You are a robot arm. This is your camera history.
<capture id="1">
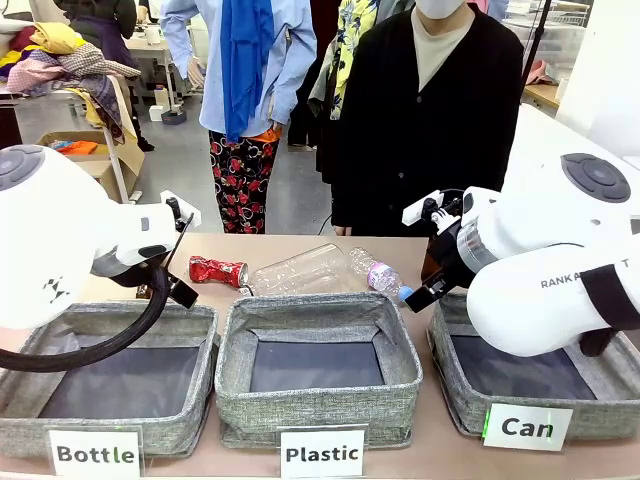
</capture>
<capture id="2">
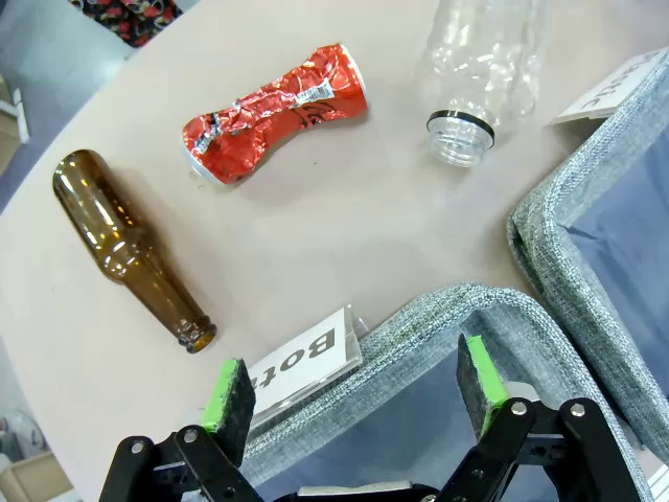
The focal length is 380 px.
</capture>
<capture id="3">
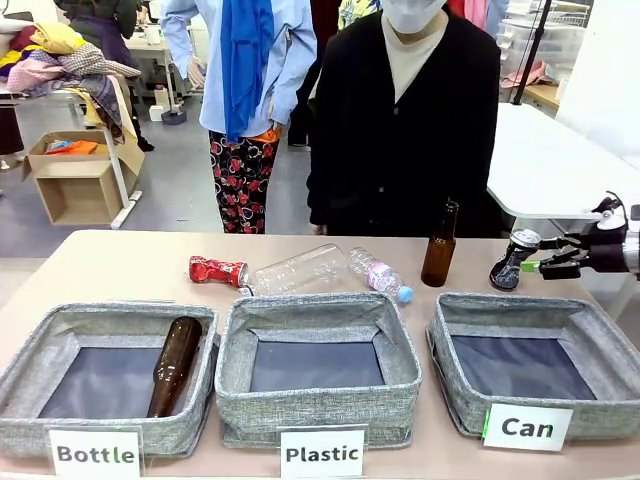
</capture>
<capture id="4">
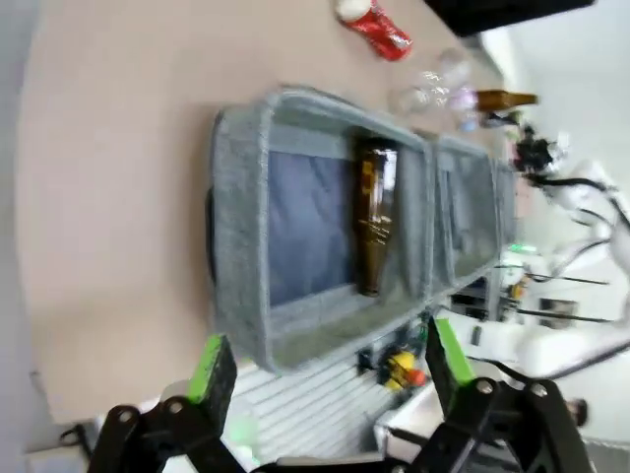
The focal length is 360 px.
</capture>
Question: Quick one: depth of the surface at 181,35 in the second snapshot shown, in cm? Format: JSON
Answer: {"estimate_cm": 30}

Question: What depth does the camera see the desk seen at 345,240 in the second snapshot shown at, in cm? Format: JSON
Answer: {"estimate_cm": 25}

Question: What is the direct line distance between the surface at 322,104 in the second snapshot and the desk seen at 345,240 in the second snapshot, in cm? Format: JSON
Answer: {"estimate_cm": 9}

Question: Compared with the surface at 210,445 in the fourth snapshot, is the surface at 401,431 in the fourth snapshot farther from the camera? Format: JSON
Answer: {"estimate": true}

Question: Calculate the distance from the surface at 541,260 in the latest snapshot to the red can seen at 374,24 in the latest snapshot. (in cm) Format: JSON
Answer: {"estimate_cm": 198}

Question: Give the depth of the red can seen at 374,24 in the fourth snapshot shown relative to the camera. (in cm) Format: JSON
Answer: {"estimate_cm": 41}

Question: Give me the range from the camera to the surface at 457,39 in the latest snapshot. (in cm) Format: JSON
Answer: {"estimate_cm": 76}

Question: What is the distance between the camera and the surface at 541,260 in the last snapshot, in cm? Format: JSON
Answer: {"estimate_cm": 186}

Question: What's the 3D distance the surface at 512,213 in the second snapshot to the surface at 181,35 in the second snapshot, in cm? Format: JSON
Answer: {"estimate_cm": 33}

